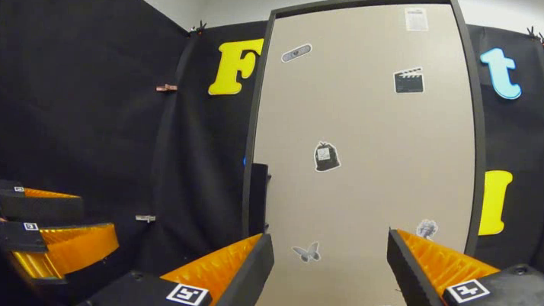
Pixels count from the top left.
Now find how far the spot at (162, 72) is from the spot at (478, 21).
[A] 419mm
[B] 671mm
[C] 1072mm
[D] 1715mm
D
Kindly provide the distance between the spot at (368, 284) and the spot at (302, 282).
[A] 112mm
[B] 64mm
A
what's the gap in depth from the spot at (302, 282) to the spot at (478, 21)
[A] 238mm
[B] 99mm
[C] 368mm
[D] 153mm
C
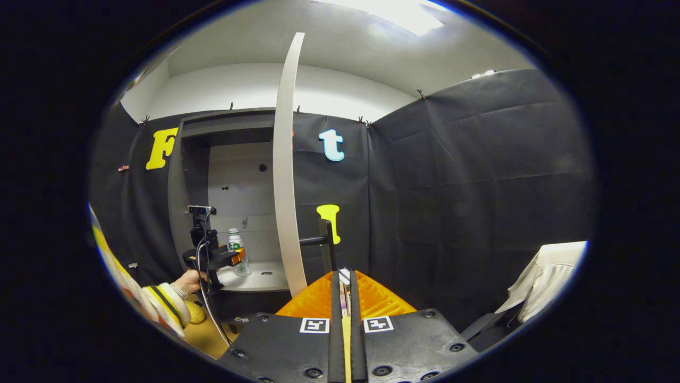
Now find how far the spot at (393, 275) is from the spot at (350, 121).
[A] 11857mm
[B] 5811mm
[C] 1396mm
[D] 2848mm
C
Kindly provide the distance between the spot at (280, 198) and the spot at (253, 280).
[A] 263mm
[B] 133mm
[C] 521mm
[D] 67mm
C
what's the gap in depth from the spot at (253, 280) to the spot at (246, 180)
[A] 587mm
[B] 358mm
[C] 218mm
C
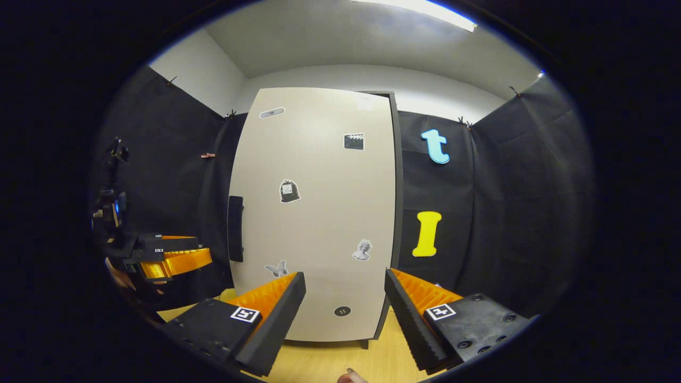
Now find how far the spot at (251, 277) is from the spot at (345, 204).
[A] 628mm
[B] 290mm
B
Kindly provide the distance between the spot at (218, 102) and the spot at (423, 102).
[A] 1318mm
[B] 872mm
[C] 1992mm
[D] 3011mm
C
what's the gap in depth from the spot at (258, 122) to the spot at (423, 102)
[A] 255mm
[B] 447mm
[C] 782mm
C
